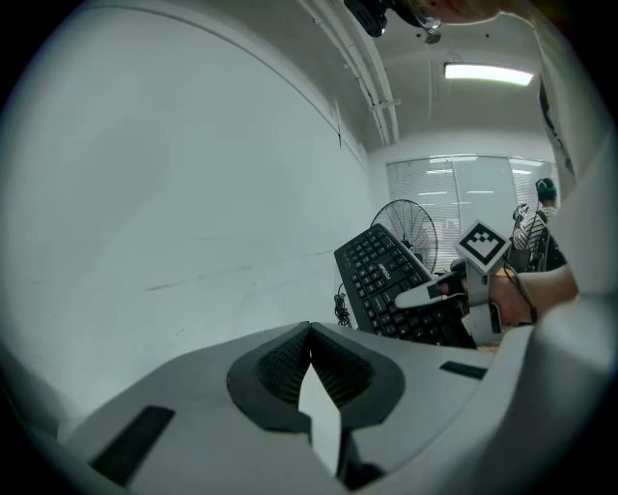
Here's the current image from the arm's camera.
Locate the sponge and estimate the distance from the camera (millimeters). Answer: I can't find the sponge in this picture.
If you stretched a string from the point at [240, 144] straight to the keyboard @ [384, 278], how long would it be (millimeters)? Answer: They're about 605 mm apart.
